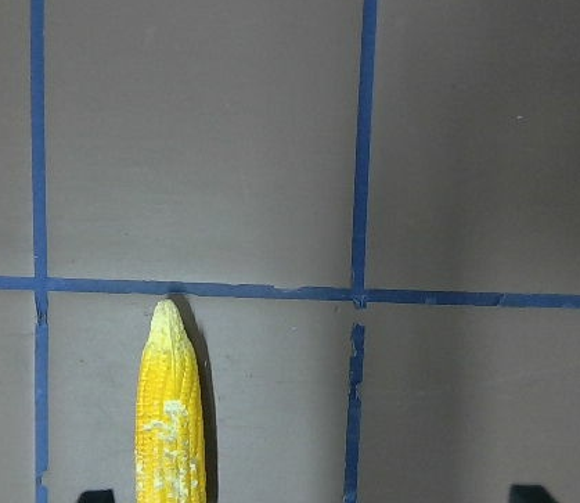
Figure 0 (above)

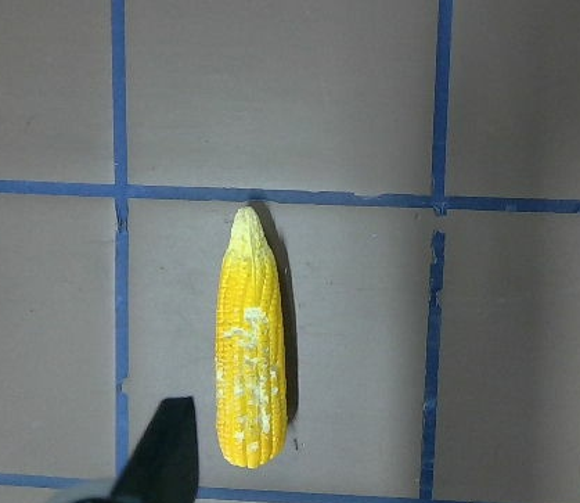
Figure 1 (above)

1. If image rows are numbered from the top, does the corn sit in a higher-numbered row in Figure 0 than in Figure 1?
Yes
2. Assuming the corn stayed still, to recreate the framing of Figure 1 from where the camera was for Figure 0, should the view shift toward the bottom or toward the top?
Toward the bottom
